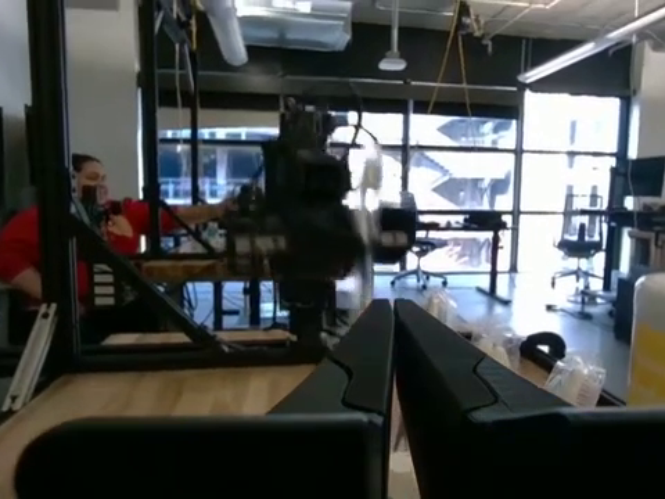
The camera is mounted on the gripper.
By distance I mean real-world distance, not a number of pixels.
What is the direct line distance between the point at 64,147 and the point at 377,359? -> approx 70.3 centimetres
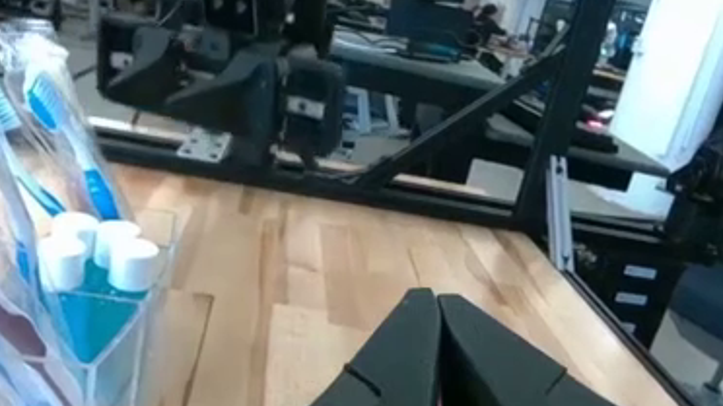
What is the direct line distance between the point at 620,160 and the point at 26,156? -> approx 97.2 centimetres
